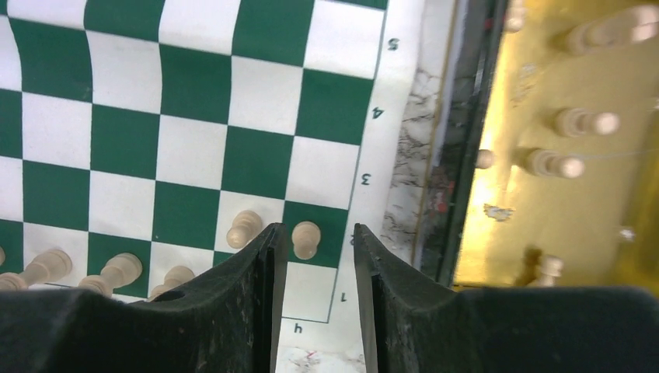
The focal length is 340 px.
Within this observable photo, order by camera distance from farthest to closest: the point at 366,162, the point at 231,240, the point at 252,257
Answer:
the point at 366,162
the point at 231,240
the point at 252,257

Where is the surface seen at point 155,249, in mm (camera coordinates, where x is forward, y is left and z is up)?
(198, 104, -36)

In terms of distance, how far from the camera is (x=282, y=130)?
186mm

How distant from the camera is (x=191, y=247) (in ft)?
0.650

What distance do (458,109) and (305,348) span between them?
168 mm

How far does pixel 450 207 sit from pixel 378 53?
87 millimetres

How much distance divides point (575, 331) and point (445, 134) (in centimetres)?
15.0

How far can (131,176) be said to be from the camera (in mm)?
189

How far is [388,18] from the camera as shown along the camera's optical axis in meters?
0.174

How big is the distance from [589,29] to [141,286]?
0.280 metres

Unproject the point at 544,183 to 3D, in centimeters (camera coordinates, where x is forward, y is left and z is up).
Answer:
(19.3, -12.3, 0.3)

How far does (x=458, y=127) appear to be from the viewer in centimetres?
15.5

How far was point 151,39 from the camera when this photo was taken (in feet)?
0.564

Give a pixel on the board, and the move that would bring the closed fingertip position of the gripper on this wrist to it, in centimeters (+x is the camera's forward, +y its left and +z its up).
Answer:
(194,93), offset (3.1, 6.8, 7.0)

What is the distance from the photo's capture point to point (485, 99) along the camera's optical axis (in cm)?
13.4

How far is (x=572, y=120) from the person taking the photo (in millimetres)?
175

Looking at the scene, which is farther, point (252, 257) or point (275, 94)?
point (275, 94)

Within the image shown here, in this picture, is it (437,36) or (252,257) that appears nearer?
(252,257)
